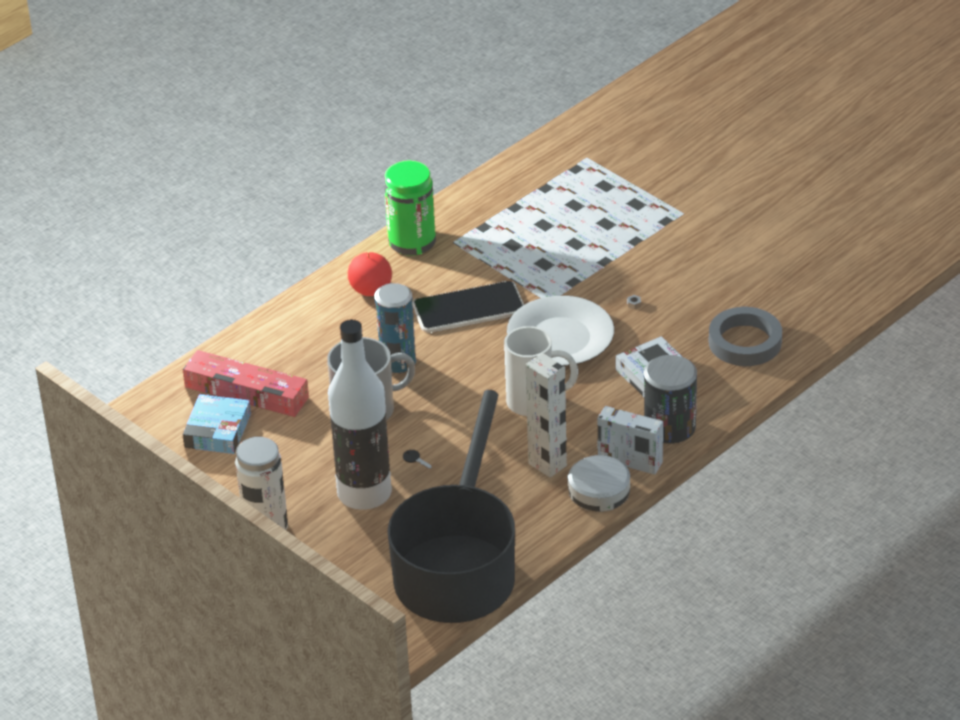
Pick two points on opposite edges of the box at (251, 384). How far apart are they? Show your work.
True size ≈ 18.7 cm
Endpoints: (185, 366), (306, 399)
Apparent size = √((306 - 185)² + (399 - 366)²) = 125 px
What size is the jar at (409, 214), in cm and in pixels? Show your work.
True size ≈ 14.7 cm
Endpoints: (406, 161), (413, 255)
Apparent size = √((413 - 406)² + (255 - 161)²) = 94 px
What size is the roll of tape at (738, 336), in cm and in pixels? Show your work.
True size ≈ 10.5 cm
Endpoints: (709, 336), (781, 336)
Apparent size = 781 - 709 = 72 px
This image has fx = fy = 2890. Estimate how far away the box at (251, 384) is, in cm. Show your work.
Depth = focal length × true size / apparent size = 2890 × 18.7 / 125 = 432.3 cm
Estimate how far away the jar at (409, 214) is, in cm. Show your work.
Depth = focal length × true size / apparent size = 2890 × 14.7 / 94 = 451.9 cm
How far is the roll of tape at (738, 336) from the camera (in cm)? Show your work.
Depth = focal length × true size / apparent size = 2890 × 10.5 / 72 = 421.5 cm
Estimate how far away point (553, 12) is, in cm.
602.6
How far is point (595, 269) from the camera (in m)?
4.392
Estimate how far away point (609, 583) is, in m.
4.766
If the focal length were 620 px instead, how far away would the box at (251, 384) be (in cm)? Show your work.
Depth = focal length × true size / apparent size = 620 × 18.7 / 125 = 92.8 cm
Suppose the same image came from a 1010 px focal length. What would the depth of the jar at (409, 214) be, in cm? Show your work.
Depth = focal length × true size / apparent size = 1010 × 14.7 / 94 = 157.9 cm
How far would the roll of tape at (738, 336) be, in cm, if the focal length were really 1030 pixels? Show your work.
Depth = focal length × true size / apparent size = 1030 × 10.5 / 72 = 150.2 cm
